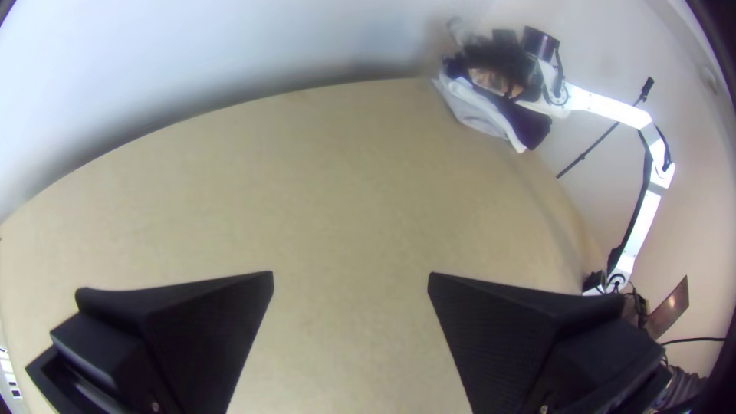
Find the distance between point [431, 363] and point [352, 136].
(a) 1.139 m (b) 0.173 m (c) 0.608 m (d) 0.324 m
d
How far does point [262, 332] lie from the point of view of this shot?
(a) 0.464 m (b) 0.220 m
b
Is the distance from the camera to point [356, 275] greater than the distance to point [352, 136]?
(a) No (b) Yes
a
Estimate depth: point [286, 241].
(a) 0.181 m (b) 0.274 m (c) 0.416 m
b
Which of point [334, 387] and point [431, 363] is the camera farther from?
(a) point [334, 387] (b) point [431, 363]
b
